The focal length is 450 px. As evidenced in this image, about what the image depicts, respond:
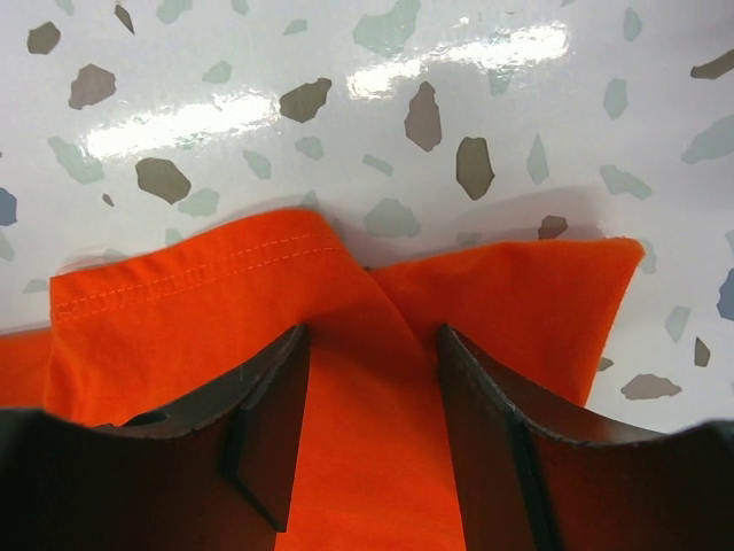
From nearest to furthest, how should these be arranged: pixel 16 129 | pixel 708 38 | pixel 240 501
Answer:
pixel 240 501
pixel 708 38
pixel 16 129

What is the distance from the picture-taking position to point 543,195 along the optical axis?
5.95 inches

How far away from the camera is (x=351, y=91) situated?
0.15 meters

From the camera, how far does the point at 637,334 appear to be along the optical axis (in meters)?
0.17

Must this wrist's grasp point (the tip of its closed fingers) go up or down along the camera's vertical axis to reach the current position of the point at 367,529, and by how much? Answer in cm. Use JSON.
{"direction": "down", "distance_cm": 9.0}

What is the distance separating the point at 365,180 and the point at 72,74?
0.356 feet

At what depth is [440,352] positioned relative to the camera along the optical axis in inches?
5.69

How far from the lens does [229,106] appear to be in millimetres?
153

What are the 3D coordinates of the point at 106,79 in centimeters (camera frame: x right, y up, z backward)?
(-9.4, 7.0, -15.4)

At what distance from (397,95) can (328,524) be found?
0.18m

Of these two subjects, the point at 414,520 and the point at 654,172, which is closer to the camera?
the point at 654,172

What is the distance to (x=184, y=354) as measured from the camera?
0.558 feet

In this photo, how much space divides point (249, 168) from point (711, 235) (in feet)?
0.52

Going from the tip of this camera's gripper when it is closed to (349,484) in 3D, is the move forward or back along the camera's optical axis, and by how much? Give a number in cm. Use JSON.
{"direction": "forward", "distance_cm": 2.7}

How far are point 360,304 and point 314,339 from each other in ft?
0.07

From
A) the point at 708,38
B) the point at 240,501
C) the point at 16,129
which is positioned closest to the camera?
the point at 240,501

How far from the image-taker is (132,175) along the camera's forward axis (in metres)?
0.17

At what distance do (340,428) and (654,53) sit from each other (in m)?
0.16

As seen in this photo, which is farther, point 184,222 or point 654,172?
point 184,222

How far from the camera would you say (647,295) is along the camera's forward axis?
0.16 meters

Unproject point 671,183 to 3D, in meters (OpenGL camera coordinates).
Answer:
(0.096, 0.032, -0.145)

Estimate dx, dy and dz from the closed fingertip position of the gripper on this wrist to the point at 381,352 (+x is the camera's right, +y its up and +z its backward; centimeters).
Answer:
(0.3, -0.6, -0.3)

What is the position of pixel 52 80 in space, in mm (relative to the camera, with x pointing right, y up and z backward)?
(-114, 71, -157)

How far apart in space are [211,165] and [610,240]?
0.440ft

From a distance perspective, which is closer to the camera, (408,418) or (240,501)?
(240,501)

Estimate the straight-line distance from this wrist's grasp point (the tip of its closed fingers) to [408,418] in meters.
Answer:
0.03

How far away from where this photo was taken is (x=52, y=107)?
0.16 metres
